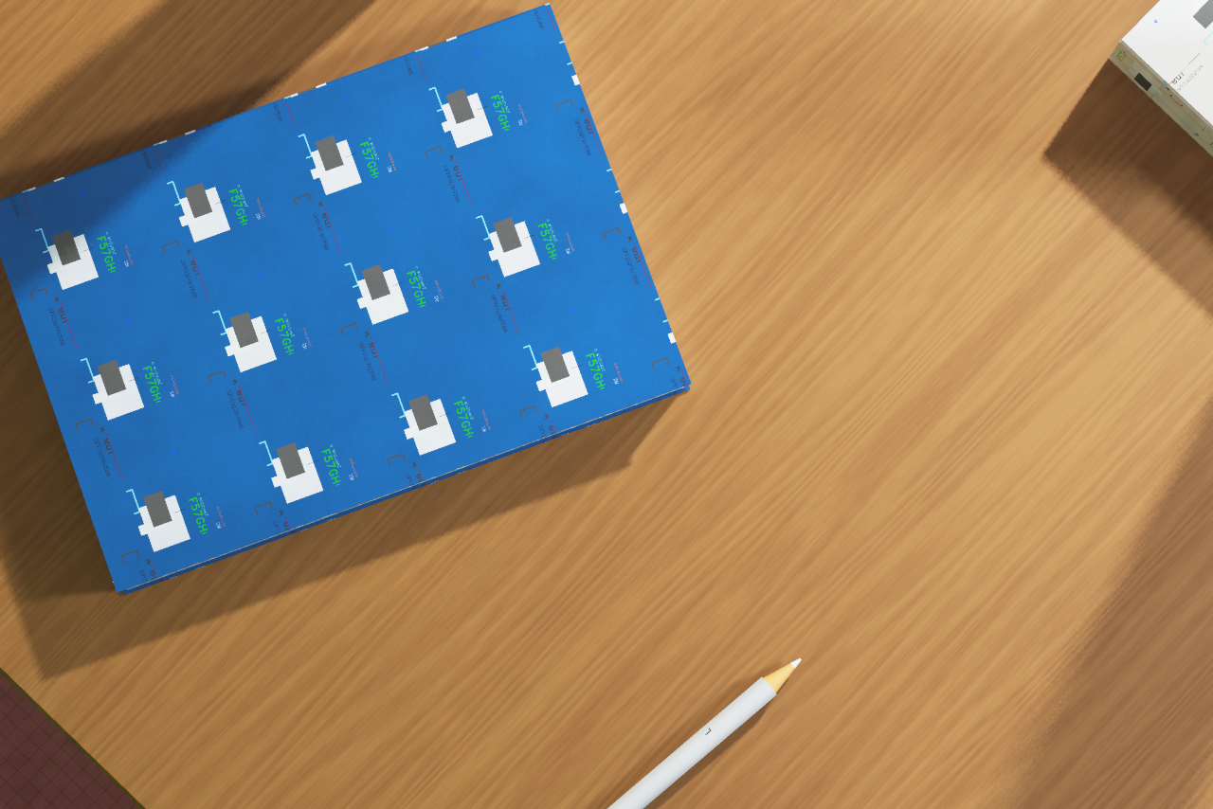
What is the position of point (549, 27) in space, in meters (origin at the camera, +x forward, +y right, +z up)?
(1.192, -0.023, 0.152)

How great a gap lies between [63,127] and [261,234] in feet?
0.32

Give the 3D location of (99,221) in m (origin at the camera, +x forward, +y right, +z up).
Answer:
(1.184, -0.203, 0.073)

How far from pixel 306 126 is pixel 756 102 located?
7.21 inches

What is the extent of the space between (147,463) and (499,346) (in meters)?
0.15

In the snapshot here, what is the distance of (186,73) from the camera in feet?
3.97

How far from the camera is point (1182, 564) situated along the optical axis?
1185mm

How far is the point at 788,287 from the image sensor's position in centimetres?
119.9

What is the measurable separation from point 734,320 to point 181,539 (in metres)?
0.24

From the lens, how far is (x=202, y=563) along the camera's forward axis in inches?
46.68

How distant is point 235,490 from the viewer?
3.842ft

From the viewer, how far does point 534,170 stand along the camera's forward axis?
1186mm

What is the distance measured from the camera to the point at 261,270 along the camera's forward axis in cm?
118.1

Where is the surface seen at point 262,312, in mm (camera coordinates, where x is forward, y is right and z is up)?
(1179, -137, 37)

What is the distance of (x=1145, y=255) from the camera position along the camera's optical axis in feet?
3.94

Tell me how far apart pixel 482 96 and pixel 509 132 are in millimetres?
18

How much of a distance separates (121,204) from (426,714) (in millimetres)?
238

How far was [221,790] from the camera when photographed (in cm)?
117.6
